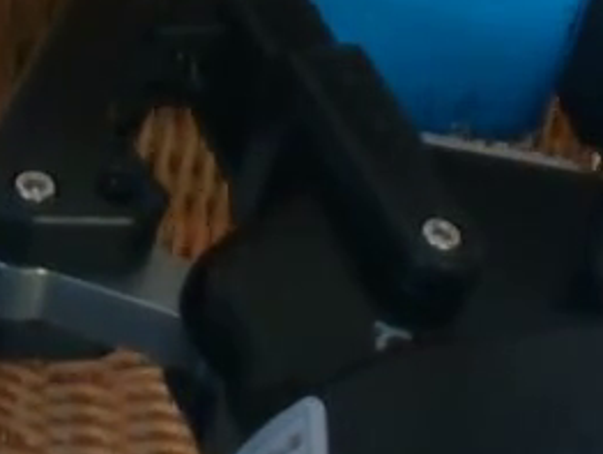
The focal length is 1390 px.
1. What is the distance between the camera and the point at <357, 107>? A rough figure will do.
Approximately 16 cm
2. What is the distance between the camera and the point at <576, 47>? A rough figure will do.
Approximately 22 cm
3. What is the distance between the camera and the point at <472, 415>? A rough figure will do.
Approximately 12 cm
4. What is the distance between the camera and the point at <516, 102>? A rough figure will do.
Approximately 22 cm
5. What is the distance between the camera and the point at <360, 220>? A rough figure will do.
Approximately 15 cm
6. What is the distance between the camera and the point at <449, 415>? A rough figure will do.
Approximately 12 cm
